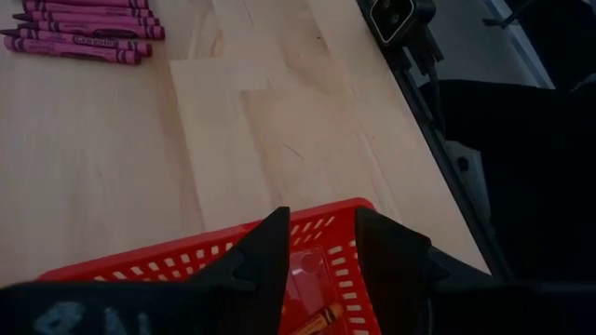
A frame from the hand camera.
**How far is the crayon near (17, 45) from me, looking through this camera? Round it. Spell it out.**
Twenty centimetres

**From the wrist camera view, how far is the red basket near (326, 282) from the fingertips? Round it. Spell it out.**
Ten centimetres

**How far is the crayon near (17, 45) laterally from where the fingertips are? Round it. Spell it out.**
Left twenty centimetres

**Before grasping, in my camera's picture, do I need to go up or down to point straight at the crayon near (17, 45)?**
Up

